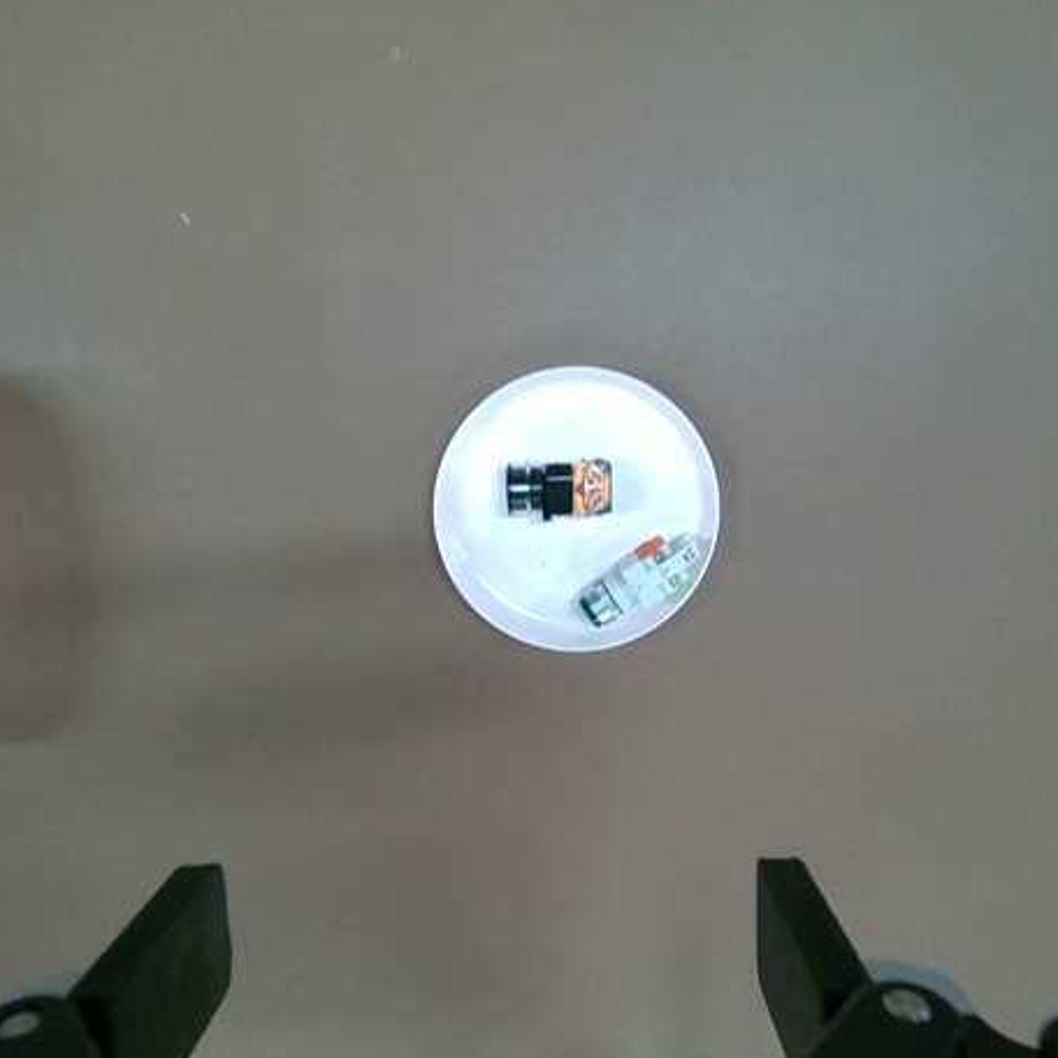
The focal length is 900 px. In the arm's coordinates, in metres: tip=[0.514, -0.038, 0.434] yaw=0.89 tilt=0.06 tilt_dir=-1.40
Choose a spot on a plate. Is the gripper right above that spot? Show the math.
Plate: at (502, 574)
Spot straight below the gripper: (553, 535)
Offset right in the picture ≈ -0.035 m
Offset up in the picture ≈ -0.026 m
Picture right, in the arm's axes = (cos(yaw), sin(yaw)) = (cos(0.89), sin(0.89)) = (0.629, 0.777)
Picture up, in the arm's axes = (-sin(yaw), cos(yaw)) = (-0.777, 0.629)
Move = offset right × picture right + offset up × picture up = -0.035 × (0.629, 0.777) + (-0.026) × (-0.777, 0.629) = (-0.002, -0.044) m
Target = tip + move = (0.514, -0.038) + (-0.002, -0.044) = (0.512, -0.082) m
Length of the move = √((-0.002)² + (-0.044)²) = 0.044 m
Lined up (within 0.02 m)? 0.044 ≥ 0.02, so no
